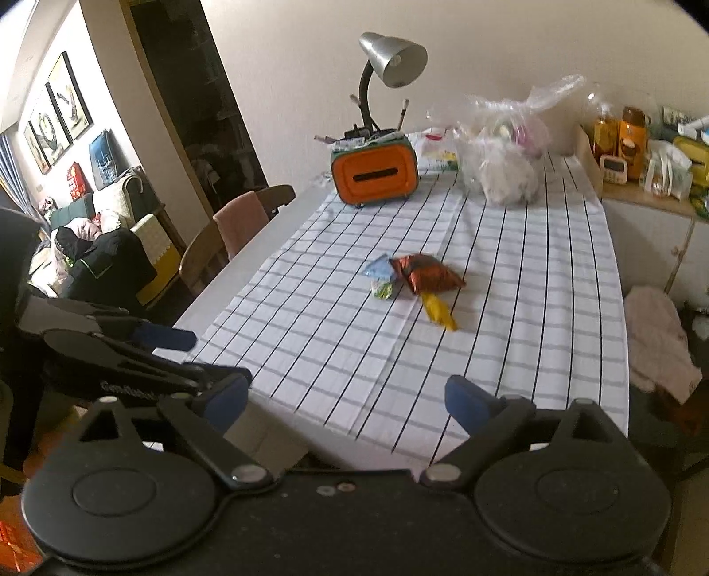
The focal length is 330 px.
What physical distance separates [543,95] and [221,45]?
1212 mm

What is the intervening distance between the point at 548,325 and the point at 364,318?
281 millimetres

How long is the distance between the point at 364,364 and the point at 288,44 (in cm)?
111.9

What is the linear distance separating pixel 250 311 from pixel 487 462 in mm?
573

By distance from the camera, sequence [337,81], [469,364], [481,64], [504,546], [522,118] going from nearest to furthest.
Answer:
[504,546] < [469,364] < [522,118] < [481,64] < [337,81]

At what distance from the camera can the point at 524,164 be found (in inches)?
21.91

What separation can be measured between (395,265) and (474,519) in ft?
1.59

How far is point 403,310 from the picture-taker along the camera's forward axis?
0.50m

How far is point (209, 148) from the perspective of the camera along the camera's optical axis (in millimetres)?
3135

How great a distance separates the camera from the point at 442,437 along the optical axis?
34.7cm

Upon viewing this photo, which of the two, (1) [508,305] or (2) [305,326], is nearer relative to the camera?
(1) [508,305]

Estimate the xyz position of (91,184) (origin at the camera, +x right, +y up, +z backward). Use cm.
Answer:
(-224.6, 101.9, -208.0)

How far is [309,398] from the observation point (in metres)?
0.43

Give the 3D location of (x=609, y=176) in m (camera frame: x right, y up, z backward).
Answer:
(0.629, 0.301, -0.568)

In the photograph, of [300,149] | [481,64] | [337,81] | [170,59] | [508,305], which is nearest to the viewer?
[508,305]

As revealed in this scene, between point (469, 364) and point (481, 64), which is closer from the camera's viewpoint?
point (469, 364)

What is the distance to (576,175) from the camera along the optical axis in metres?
0.67

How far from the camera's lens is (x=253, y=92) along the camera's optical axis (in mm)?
1094

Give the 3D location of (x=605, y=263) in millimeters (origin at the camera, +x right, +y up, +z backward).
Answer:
(456, 67, -452)

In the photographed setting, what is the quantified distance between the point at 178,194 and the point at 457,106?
2.03 meters

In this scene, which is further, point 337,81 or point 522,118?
point 337,81

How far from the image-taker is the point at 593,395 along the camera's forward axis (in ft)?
1.03

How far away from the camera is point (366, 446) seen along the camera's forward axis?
0.835 ft
